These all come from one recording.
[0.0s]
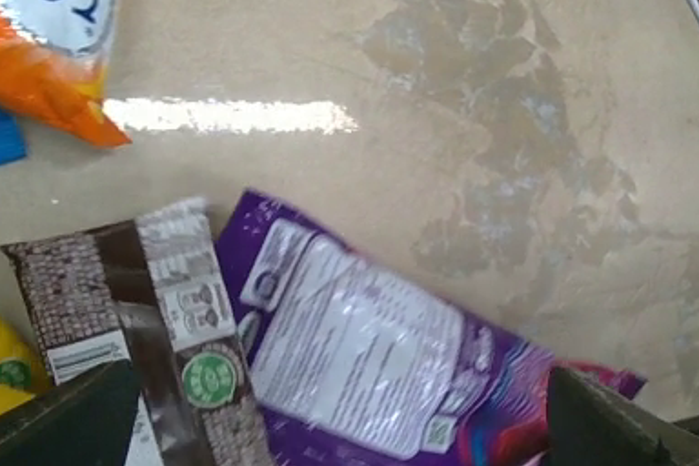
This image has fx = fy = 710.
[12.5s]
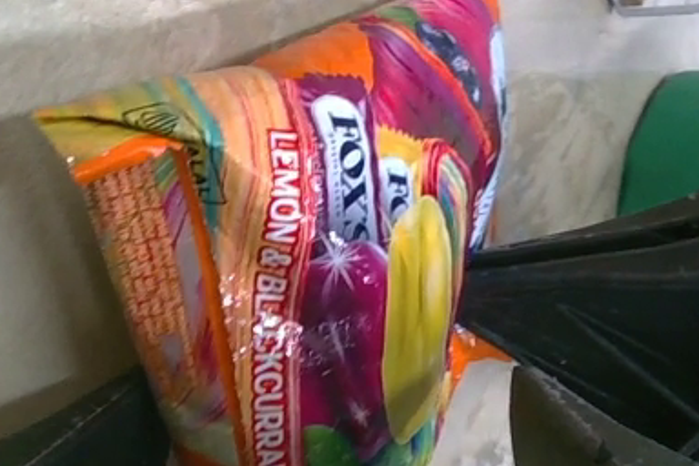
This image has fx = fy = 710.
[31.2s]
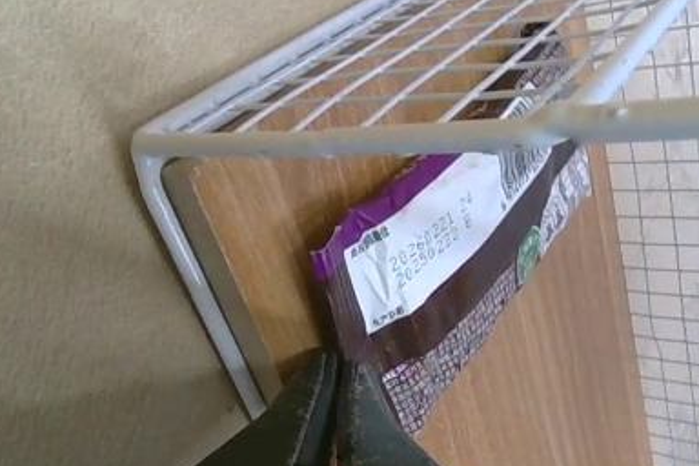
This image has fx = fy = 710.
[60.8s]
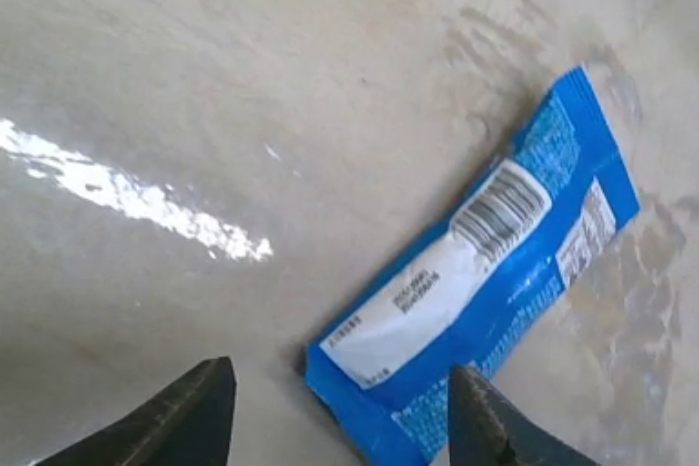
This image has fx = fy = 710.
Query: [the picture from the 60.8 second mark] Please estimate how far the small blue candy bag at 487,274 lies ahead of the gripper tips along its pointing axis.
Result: approximately 2.3 inches
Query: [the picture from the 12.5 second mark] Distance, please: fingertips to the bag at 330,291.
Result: approximately 1.3 inches
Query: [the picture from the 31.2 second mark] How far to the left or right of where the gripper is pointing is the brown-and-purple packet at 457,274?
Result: right by 1.1 inches
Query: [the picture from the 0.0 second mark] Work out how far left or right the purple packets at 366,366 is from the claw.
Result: right by 0.2 inches
